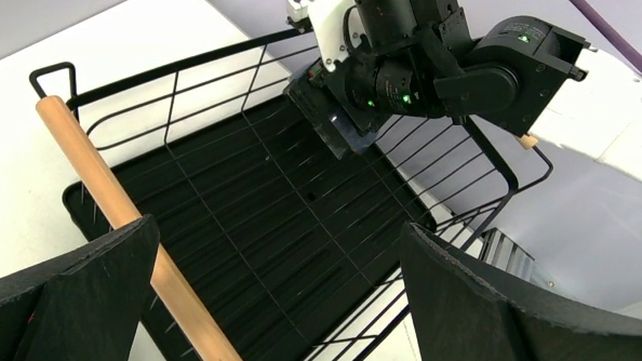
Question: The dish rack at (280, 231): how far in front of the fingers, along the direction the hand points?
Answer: 20.8 cm

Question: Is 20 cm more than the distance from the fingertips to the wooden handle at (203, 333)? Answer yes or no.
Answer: Yes

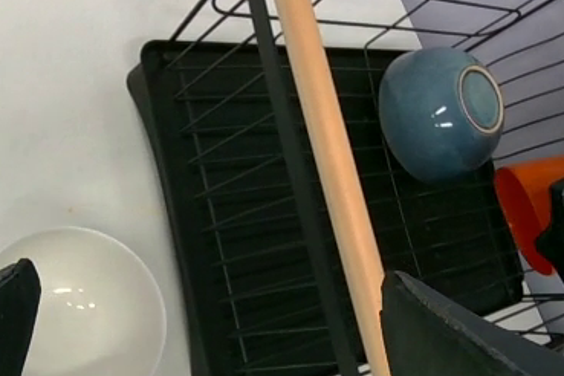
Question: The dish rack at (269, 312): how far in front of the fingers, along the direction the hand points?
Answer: 17.1 cm

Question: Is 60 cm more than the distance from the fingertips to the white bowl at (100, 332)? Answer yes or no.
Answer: Yes

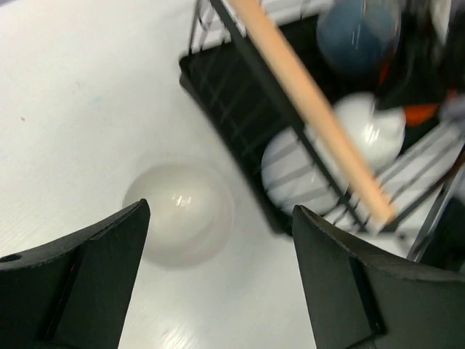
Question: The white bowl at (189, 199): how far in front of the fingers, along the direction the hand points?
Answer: 11.4 cm

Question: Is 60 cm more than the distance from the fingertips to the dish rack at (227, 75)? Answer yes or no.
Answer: Yes

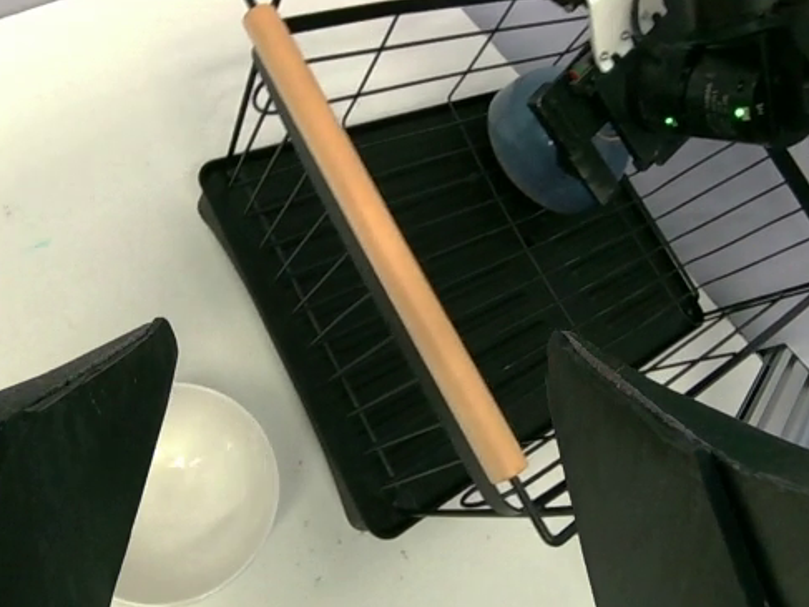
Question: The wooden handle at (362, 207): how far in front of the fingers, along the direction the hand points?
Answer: 12.6 cm

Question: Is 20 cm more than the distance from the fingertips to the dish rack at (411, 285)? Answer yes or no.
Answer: Yes

